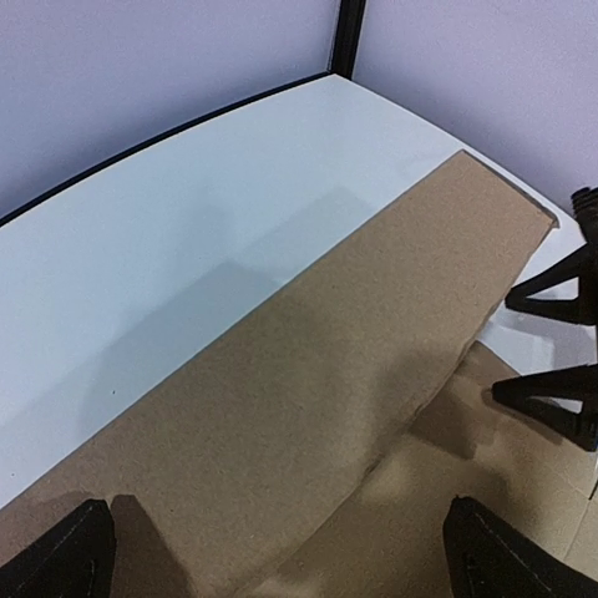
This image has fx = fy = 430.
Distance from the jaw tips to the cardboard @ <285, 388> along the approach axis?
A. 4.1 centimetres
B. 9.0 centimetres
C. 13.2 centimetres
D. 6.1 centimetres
A
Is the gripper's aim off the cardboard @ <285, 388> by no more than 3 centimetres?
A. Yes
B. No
A
